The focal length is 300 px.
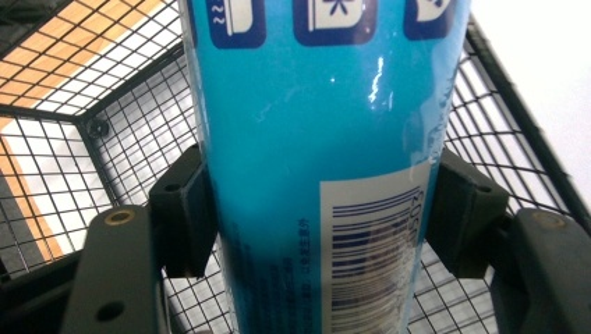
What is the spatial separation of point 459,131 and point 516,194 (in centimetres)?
4.5

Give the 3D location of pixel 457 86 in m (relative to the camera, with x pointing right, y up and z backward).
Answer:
(0.091, 0.045, -0.170)

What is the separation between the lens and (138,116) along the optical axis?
21.0 cm

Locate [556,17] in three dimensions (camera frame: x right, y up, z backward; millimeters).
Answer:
(136, 78, -157)

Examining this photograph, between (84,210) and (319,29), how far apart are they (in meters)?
0.25

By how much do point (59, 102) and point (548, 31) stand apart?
0.963 feet

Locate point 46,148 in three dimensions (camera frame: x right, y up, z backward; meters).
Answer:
(-0.183, 0.014, -0.220)

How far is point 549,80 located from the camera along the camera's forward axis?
0.16m

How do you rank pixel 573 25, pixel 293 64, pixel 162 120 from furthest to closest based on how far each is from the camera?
pixel 162 120 → pixel 573 25 → pixel 293 64

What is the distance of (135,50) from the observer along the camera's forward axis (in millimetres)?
184

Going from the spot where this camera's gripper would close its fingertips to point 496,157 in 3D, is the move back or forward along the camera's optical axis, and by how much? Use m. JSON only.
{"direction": "forward", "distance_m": 0.054}

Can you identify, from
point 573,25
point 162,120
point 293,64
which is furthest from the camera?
point 162,120

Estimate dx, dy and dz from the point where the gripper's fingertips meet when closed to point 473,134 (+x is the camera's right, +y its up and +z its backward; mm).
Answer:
(89, 20, -56)

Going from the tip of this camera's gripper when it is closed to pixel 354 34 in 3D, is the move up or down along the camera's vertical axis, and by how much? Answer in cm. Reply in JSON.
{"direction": "up", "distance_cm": 1.9}

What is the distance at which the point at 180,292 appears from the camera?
205 mm

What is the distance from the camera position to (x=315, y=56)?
4.1cm

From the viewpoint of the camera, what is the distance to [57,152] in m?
0.22

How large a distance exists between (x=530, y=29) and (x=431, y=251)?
131 millimetres

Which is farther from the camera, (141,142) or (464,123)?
(141,142)

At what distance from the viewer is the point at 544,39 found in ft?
0.52

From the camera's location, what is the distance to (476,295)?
16.9cm

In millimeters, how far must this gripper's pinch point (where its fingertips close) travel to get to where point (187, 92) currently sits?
132

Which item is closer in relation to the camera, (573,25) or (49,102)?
(573,25)

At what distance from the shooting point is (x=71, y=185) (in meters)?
0.22

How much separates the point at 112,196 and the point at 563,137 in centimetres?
28.1

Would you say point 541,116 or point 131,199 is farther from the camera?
point 131,199
